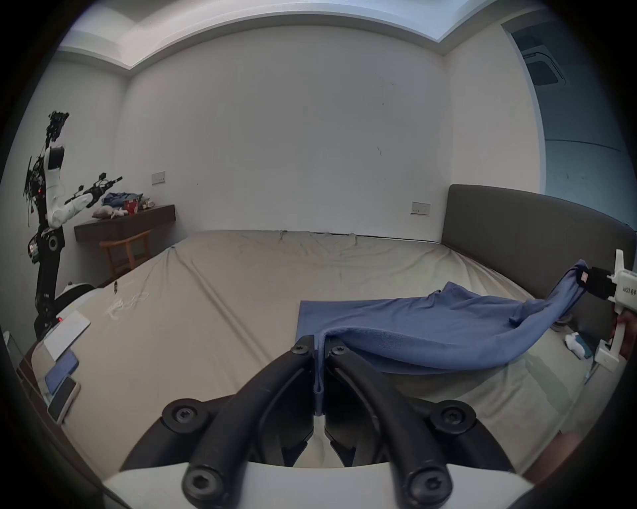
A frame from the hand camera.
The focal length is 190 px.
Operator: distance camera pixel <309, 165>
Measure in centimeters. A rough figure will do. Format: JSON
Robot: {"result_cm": 120}
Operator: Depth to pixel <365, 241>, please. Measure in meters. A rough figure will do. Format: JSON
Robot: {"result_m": 1.21}
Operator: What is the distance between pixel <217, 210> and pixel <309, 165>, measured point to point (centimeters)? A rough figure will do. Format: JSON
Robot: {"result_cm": 76}
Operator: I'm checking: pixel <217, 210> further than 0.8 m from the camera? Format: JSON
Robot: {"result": true}
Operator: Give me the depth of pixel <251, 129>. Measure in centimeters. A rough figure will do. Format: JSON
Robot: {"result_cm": 109}
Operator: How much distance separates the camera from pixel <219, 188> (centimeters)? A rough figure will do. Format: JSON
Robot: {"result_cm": 122}
